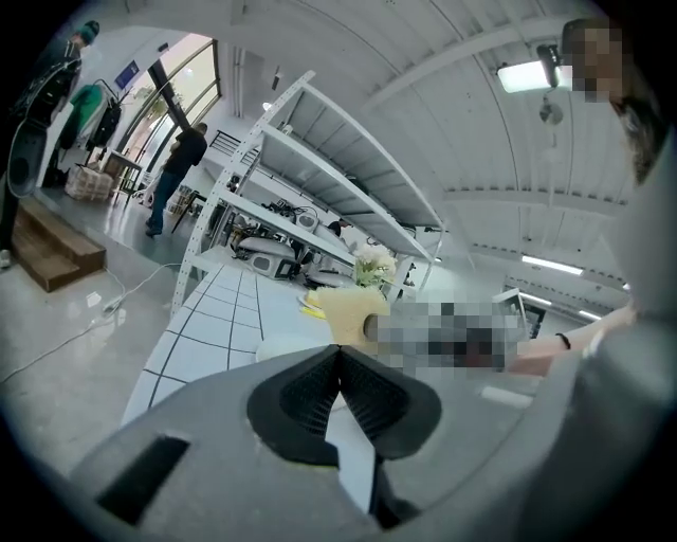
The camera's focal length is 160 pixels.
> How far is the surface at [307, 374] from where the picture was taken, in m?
0.070 m
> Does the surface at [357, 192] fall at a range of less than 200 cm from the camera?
yes
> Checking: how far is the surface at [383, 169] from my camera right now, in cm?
123.8 cm
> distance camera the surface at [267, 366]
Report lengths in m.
0.068 m
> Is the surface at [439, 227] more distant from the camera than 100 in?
no
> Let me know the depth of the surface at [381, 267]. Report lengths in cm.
52.1 cm
